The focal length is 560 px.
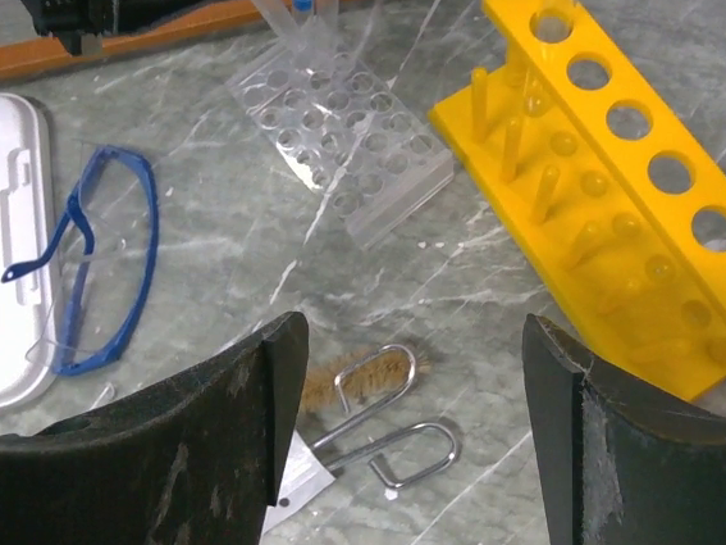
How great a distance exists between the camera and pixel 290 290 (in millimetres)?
353

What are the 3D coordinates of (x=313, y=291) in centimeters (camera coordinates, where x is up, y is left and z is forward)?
(-1.2, 3.0, 35.1)

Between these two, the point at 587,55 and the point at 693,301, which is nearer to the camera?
the point at 587,55

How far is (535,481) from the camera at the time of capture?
29.9 centimetres

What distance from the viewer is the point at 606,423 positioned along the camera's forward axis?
0.253 feet

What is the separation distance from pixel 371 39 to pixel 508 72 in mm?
107

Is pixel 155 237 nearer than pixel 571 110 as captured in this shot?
No

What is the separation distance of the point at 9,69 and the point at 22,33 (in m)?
0.05

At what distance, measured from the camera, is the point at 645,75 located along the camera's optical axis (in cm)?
34.3

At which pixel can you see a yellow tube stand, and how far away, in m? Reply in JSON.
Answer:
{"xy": [639, 200], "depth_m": 0.238}

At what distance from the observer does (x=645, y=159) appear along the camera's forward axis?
0.24 metres

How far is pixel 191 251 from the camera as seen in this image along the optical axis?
373 millimetres

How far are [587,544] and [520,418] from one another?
229mm

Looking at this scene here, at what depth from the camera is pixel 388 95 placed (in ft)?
1.21

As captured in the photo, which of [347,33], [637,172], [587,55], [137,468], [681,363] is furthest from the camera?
[347,33]

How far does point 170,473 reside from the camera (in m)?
0.08

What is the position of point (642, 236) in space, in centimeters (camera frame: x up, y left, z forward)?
(2.1, -16.3, 30.5)

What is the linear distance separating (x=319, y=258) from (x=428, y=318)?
3.09 inches
